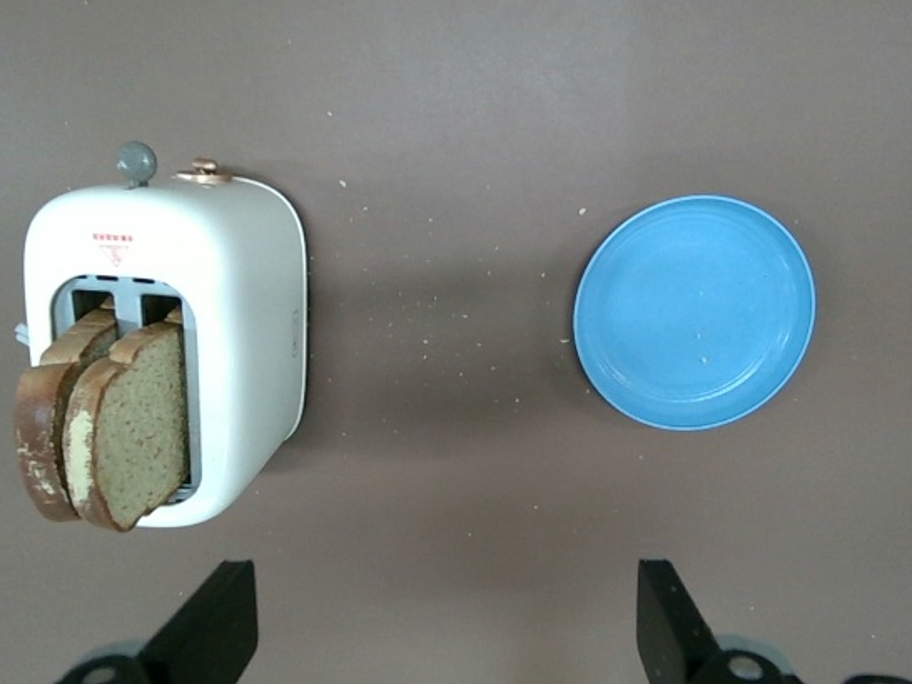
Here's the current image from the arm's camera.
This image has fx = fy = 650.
<question>Tapping the toaster on its right edge sends it which way, away from the centre or toward the centre of the image?</question>
<answer>away from the centre</answer>
<question>Which way does the toaster travel if it's shoved inward, toward the photo's middle, left or right?</question>
<answer>right</answer>
